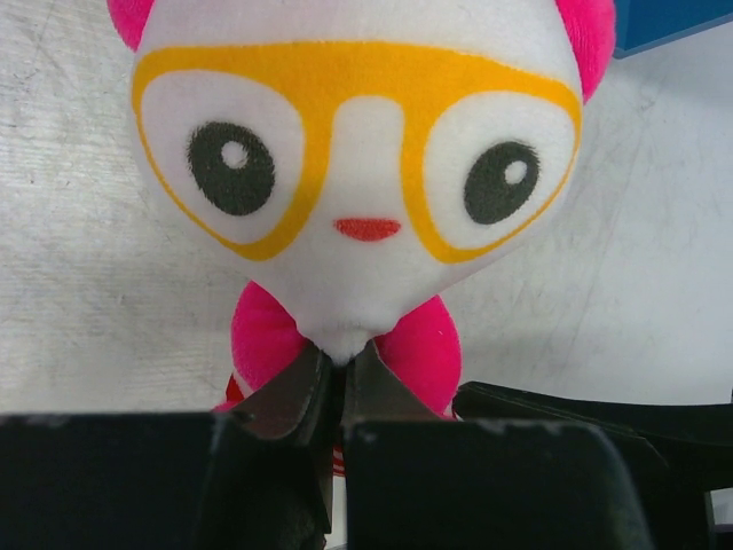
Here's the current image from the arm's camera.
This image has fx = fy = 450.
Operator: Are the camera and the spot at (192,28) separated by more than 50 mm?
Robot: yep
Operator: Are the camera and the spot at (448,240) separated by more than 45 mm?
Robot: yep
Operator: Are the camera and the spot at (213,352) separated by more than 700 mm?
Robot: nope
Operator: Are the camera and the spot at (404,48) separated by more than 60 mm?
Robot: yep
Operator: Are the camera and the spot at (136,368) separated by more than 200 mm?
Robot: yep
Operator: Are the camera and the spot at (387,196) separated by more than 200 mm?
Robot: nope
